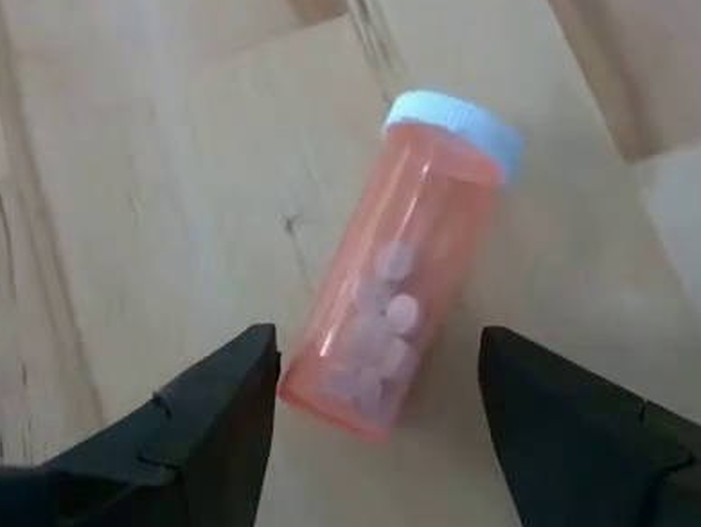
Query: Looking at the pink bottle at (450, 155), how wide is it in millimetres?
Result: Best guess: 25 mm.
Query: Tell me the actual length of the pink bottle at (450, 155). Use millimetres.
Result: Roughly 65 mm at its longest.
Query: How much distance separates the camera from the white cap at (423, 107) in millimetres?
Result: It's 111 mm away.
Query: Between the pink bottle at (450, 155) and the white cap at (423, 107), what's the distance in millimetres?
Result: ~12 mm
